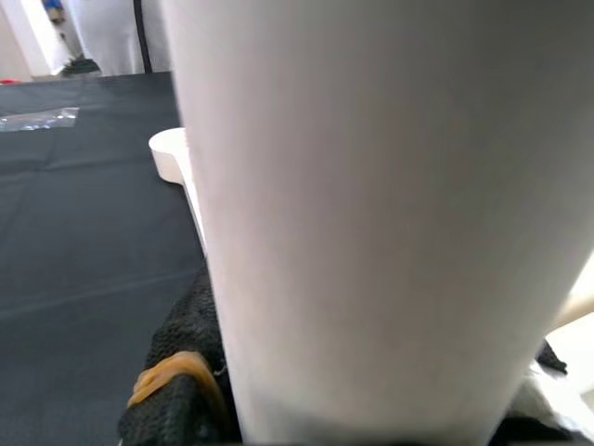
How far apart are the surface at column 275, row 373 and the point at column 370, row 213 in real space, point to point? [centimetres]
3.3 centimetres
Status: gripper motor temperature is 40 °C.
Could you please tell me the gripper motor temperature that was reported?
40 °C
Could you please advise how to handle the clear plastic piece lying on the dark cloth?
Pick it up gently by an edge
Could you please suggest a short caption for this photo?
Close-up of a pale, smooth object
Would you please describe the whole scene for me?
A large, smooth, pale object fills most of the view, very close to the camera. Behind it is a surface covered in dark cloth, with a piece of clear plastic on it and a white item with a rounded end partly hidden. Near the bottom left there is black textured material with a tan band around it.
